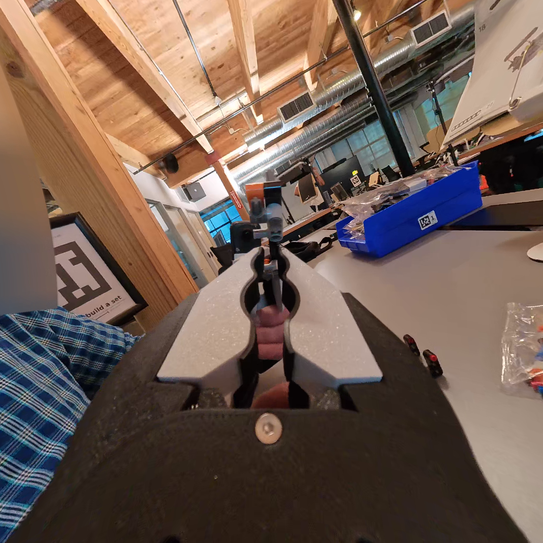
(1) Which has the larger depth value, the spot at pixel (137, 96) or the spot at pixel (42, 351)?
Solution: Probably the spot at pixel (137, 96).
(2) Could you check which is nearer to the camera, the spot at pixel (245, 395) or the spot at pixel (119, 336)?
Solution: The spot at pixel (245, 395) is closer to the camera.
(3) How far back from the lens is the spot at pixel (126, 348) in centimeters?
Solution: About 38.9 centimeters from the camera.
(4) Which object, the spot at pixel (45, 378) or the spot at pixel (226, 91), has more distance to the camera?
Solution: Looks like the spot at pixel (226, 91).
(5) Could you tell me how far apart the spot at pixel (226, 91) and the spot at pixel (45, 378) really are in centimeters?
Solution: 510.0 centimeters
